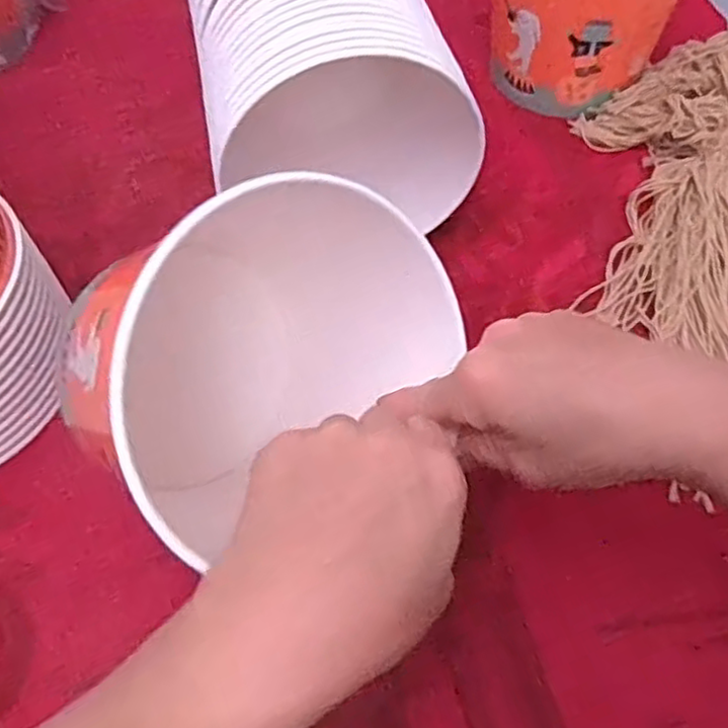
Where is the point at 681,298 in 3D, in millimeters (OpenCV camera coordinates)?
(211, -45, 449)

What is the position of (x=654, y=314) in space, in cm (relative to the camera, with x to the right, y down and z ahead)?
(19.2, -3.5, 45.1)

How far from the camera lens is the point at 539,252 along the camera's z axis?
1.614 ft

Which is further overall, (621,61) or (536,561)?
(621,61)

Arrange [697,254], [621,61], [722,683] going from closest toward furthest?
[722,683] → [697,254] → [621,61]

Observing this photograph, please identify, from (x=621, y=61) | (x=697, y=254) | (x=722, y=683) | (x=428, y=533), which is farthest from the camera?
(x=621, y=61)

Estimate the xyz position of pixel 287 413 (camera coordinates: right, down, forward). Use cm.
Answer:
(-4.3, 2.6, 40.2)

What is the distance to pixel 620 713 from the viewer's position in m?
0.34

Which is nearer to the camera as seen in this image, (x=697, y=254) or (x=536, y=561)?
(x=536, y=561)

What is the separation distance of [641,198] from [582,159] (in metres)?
0.07

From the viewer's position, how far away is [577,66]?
521 millimetres

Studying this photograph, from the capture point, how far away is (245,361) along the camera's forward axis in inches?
15.60

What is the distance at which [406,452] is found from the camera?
10.09 inches

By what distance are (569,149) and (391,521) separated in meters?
0.41

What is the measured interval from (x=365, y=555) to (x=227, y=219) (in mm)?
225

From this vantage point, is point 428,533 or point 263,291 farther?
point 263,291

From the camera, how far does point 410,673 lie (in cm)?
34.9

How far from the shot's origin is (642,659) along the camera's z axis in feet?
1.17

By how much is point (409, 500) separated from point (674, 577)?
0.20 m

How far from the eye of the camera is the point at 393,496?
9.73 inches

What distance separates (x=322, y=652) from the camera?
0.23 metres

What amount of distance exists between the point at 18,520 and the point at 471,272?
1.017 ft

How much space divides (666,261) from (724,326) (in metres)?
0.06
